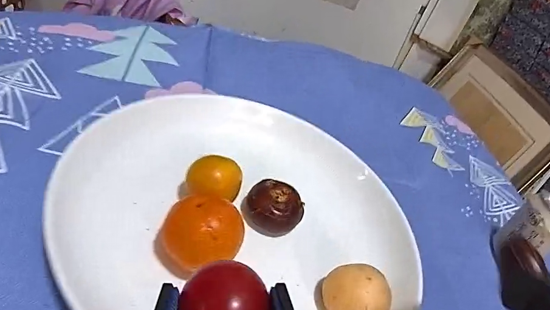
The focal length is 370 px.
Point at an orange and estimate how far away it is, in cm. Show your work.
Location: (202, 229)
Opposite edges: (160, 245), (241, 216)
Span in the image = sqrt((241 - 160)**2 + (245 - 216)**2) = 86 px
Actual span ~ 4.9 cm
Depth = focal length * actual span / span in the image = 370 * 4.9 / 86 = 21.1 cm
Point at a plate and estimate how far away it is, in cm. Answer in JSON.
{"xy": [114, 185], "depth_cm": 24.9}
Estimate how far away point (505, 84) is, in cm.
103.8
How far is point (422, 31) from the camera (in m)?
1.257
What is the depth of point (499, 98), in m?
1.057
